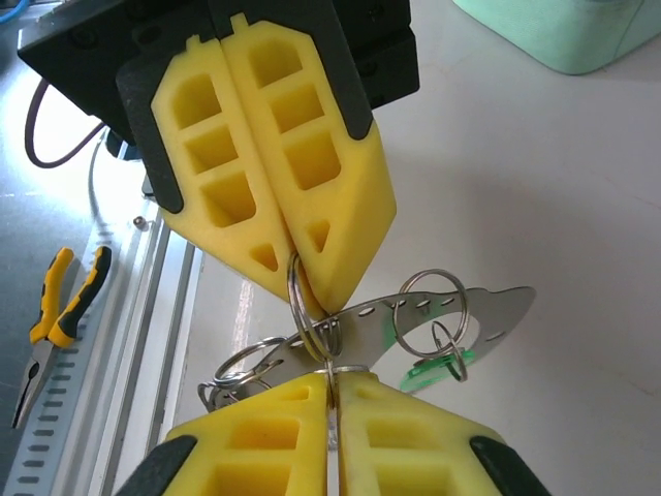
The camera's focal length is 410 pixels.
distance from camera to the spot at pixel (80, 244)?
40.8cm.

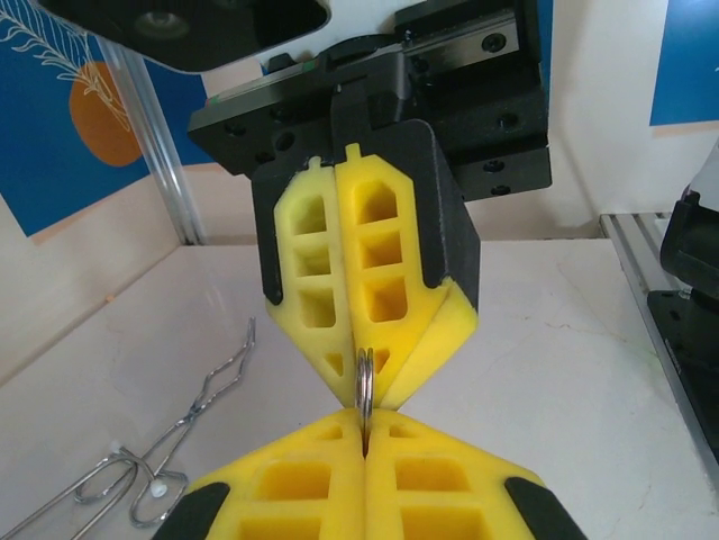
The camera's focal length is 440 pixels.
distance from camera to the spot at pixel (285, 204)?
11.5cm.

